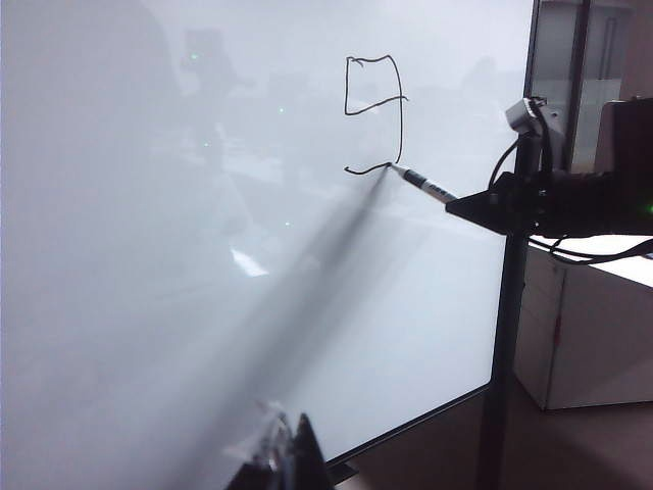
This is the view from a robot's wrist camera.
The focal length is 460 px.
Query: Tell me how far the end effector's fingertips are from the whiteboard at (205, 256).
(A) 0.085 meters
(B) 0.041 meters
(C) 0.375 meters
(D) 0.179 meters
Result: C
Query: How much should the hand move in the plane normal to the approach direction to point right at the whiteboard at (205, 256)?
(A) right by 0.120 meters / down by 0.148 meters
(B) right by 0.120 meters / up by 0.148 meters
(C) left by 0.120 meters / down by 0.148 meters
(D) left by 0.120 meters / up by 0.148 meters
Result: C
